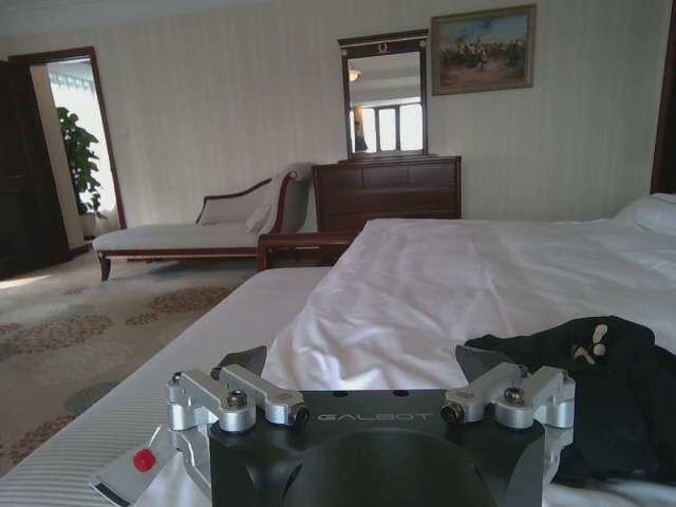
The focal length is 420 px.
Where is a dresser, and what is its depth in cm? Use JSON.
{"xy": [357, 190], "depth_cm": 330.2}
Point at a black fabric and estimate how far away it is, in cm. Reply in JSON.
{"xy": [625, 391], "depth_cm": 39.9}
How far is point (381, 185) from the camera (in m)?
3.263
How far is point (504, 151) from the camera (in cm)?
349.9
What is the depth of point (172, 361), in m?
1.055
